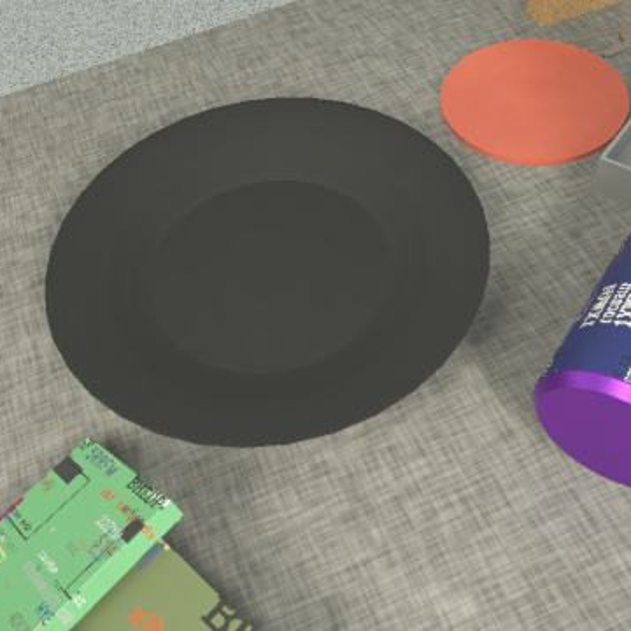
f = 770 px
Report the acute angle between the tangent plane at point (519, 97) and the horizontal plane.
Around 0 deg
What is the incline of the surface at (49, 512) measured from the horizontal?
Around 29 deg
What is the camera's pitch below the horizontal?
Around 55 deg
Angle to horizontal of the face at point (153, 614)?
Around 0 deg
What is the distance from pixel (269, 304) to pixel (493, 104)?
Around 179 mm
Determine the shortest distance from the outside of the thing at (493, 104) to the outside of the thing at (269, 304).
Around 33 mm
